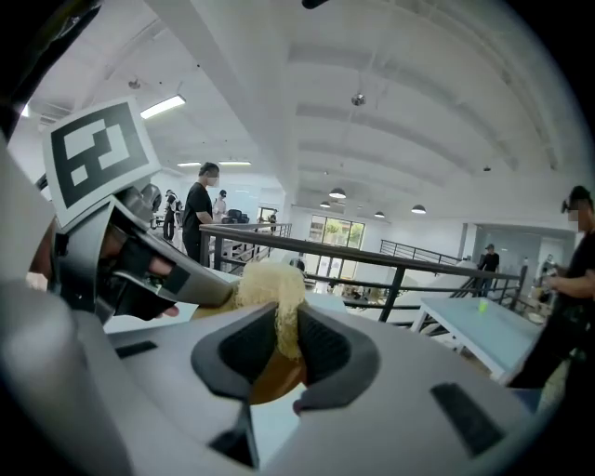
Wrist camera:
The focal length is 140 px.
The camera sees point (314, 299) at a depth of 702 mm.
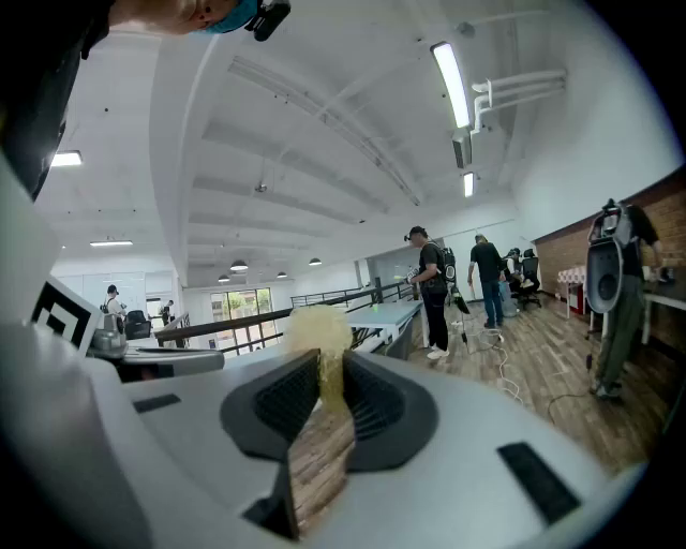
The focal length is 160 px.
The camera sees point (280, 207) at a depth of 4237 mm.
